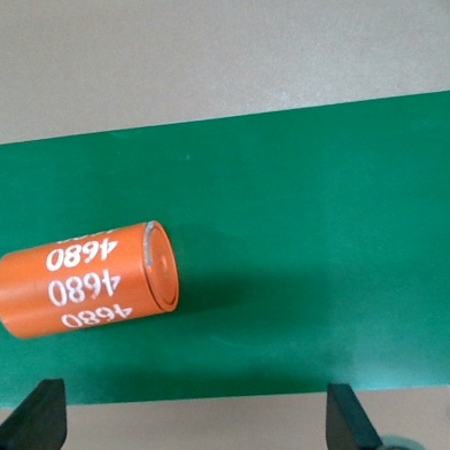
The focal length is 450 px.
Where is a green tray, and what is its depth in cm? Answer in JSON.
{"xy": [355, 239], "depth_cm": 22.7}
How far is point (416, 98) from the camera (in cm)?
21.8
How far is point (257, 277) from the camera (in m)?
0.233
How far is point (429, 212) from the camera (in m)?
0.222
